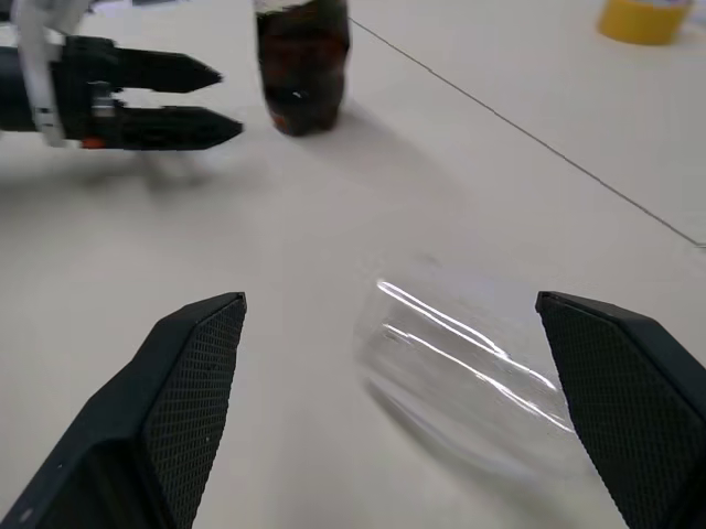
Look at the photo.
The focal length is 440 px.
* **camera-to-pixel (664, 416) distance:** 6.2 centimeters.
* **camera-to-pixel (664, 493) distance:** 6.2 centimeters.
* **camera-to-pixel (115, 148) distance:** 27.5 centimeters.
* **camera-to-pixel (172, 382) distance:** 6.4 centimeters.
